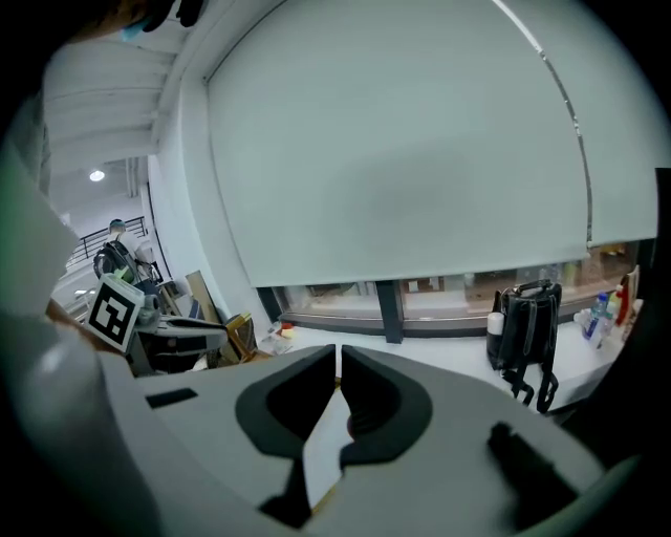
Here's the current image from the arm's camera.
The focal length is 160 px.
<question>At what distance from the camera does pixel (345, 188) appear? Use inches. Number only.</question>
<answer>20.5</answer>
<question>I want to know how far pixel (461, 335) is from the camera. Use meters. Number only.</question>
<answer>0.595</answer>
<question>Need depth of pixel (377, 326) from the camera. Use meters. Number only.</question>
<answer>0.806</answer>
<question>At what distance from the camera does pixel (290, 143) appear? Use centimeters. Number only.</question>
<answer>53.8</answer>
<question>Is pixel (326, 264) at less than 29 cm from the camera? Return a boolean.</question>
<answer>false</answer>
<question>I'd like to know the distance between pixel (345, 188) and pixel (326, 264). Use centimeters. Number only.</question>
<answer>31.6</answer>
